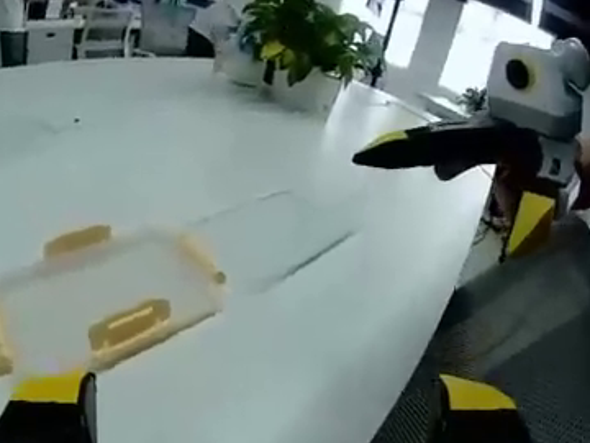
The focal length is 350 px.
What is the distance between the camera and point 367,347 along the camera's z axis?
0.280 metres

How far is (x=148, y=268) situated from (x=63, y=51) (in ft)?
10.532

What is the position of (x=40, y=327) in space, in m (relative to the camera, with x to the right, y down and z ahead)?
(-0.180, 0.077, 0.190)

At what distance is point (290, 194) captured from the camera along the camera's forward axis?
47.3 centimetres

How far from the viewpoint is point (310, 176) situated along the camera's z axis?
54.3cm

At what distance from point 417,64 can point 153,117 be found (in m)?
5.448

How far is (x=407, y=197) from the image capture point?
1.938 feet

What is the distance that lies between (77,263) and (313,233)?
10.11 inches

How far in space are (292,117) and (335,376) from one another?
68.3 centimetres

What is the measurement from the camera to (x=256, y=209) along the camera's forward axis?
41.5cm

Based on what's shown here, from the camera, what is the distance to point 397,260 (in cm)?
41.2

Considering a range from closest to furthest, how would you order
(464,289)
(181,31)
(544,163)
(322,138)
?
(544,163) → (464,289) → (322,138) → (181,31)

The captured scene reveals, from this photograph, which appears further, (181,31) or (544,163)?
(181,31)

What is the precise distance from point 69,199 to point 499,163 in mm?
423

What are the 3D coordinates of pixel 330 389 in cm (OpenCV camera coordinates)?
(2.7, 12.3, 23.3)

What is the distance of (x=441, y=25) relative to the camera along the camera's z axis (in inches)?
180.30

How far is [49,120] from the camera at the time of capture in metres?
0.467

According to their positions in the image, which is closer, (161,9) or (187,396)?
(187,396)

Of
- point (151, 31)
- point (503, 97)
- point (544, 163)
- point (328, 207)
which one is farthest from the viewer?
point (151, 31)

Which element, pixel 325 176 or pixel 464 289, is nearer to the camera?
pixel 464 289

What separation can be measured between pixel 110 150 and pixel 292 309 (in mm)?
344

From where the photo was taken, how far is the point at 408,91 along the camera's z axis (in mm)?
5148

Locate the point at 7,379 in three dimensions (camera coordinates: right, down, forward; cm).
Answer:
(-18.1, 10.3, 14.7)
